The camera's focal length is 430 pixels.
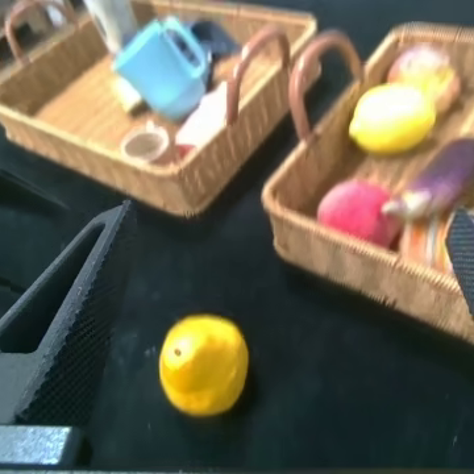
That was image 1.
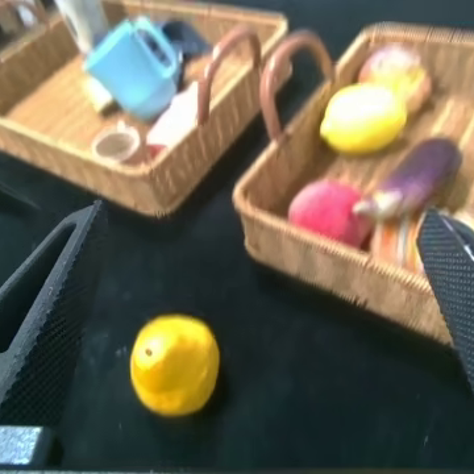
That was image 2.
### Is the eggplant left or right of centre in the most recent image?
right

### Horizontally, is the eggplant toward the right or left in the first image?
right

